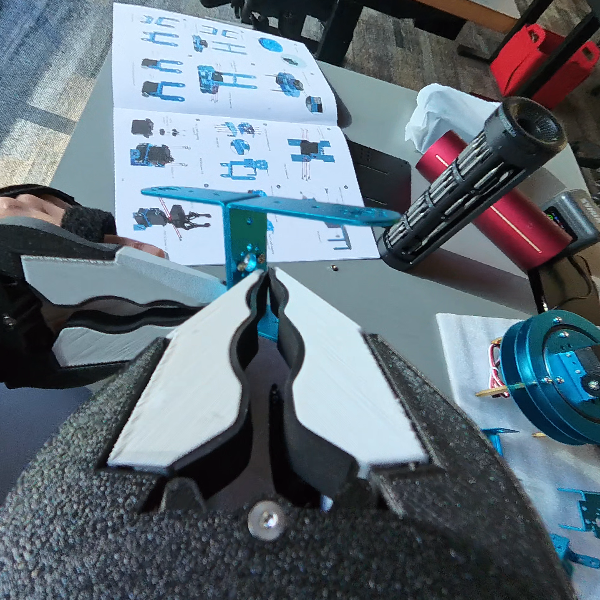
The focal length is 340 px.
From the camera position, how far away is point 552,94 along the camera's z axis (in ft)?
7.635

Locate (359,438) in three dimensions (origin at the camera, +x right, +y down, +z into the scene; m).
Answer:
(0.012, 0.028, 0.069)

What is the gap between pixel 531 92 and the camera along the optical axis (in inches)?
83.18

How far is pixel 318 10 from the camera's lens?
1.025 metres

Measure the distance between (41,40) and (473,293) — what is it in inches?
76.49

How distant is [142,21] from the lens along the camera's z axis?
1.461ft

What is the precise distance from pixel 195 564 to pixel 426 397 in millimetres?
57

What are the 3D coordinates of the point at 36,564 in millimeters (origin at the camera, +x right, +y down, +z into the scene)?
(-39, 39, 46)

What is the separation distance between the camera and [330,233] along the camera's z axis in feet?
1.307

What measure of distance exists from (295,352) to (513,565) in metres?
0.064

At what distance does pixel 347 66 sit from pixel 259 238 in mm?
2203

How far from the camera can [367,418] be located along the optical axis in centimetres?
7.3

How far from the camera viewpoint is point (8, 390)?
0.777ft

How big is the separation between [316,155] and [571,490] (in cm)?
44.2

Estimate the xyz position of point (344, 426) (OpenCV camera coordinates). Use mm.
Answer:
(9, 27, 71)

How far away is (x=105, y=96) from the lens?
14.87 inches

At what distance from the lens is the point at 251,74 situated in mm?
453
